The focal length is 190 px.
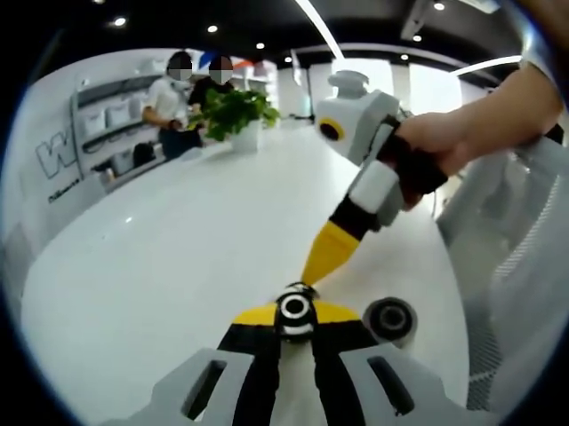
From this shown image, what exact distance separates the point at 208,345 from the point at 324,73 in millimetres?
5532

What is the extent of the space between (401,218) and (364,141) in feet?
0.461

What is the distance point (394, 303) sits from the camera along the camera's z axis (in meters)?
0.111

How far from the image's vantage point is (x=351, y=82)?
13.0 centimetres

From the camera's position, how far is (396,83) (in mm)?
3268

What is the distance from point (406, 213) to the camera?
242mm

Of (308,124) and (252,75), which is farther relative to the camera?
(252,75)

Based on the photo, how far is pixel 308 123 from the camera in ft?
5.861

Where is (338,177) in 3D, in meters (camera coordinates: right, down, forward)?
(0.099, -0.083, 0.379)

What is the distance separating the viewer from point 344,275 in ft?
0.541

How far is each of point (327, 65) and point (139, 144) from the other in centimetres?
475.6

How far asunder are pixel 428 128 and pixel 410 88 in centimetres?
522.5

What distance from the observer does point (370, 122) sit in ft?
0.426

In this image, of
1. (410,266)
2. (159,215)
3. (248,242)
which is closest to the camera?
(410,266)

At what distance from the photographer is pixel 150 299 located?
145 mm

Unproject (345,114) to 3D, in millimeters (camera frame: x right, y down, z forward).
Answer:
(47, -88, 139)

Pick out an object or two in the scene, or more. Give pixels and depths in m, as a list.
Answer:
- wheel (295, 311): 0.122 m

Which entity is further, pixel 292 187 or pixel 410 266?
pixel 292 187
